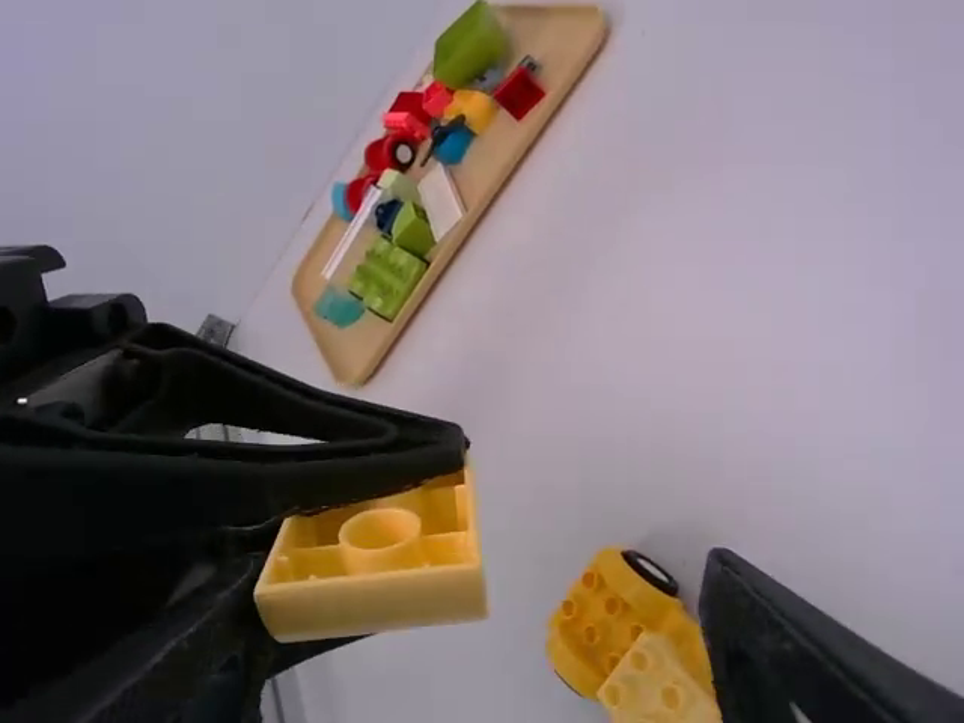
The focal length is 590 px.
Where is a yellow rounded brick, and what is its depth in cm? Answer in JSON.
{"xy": [377, 604], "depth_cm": 8.4}
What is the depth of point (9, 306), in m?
0.113
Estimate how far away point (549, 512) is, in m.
0.324
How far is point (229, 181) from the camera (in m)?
0.747
